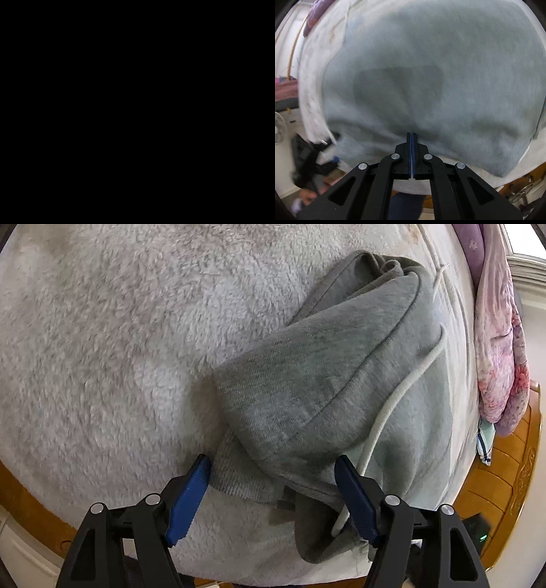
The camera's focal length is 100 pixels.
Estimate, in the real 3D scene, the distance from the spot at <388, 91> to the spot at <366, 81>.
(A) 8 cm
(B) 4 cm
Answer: B
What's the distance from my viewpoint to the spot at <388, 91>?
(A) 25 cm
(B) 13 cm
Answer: B
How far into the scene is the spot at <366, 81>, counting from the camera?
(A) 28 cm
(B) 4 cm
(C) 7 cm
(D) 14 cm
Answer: D
